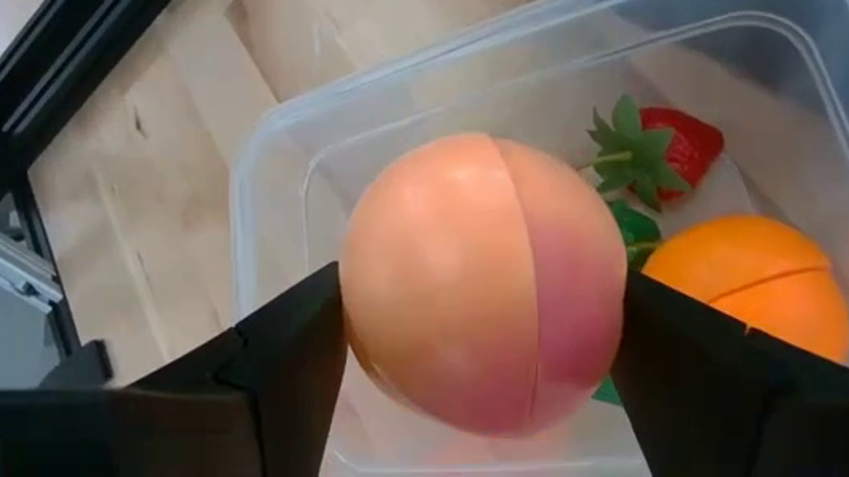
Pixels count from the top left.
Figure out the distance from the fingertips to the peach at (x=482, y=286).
About 32 millimeters straight-line.
